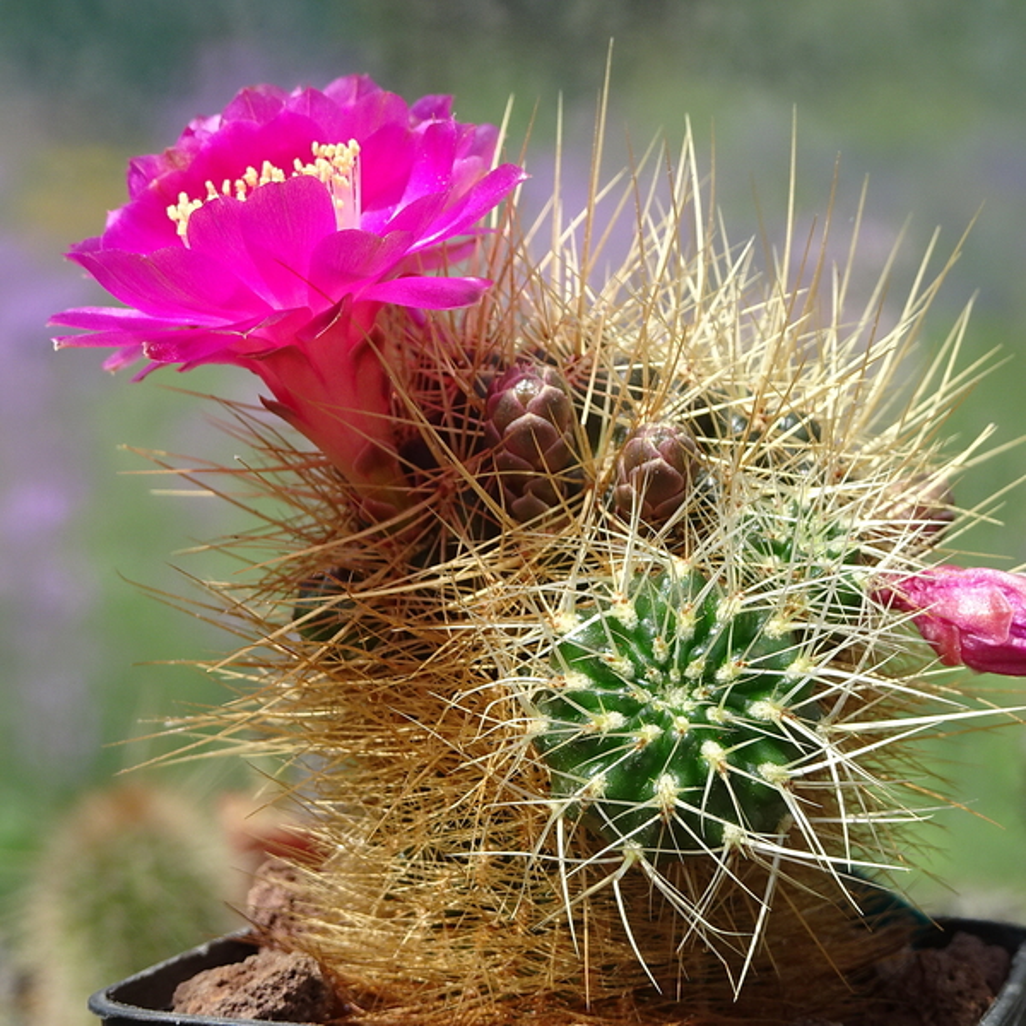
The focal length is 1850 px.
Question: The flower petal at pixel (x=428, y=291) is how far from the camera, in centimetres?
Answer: Looks like 17.8 cm.

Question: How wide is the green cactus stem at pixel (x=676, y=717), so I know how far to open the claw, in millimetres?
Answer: 25 mm wide.

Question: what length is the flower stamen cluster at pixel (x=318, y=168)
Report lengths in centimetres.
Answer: 1.9 cm, roughly.

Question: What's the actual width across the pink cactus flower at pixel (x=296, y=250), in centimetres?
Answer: About 4.9 cm, judging by the image.

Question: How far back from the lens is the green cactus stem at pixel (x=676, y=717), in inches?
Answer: The depth is 6.7 in.

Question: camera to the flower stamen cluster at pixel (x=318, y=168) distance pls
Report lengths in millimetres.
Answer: Its depth is about 185 mm.

